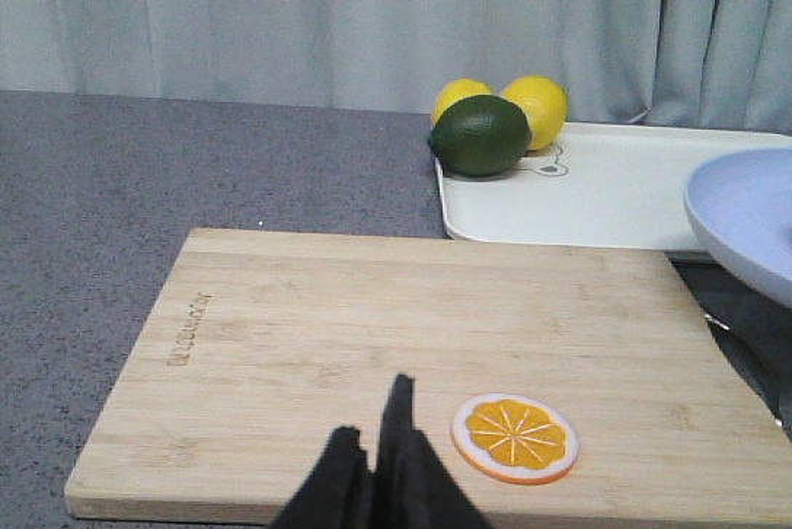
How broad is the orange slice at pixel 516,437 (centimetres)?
6 centimetres
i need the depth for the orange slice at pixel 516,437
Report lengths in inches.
13 inches
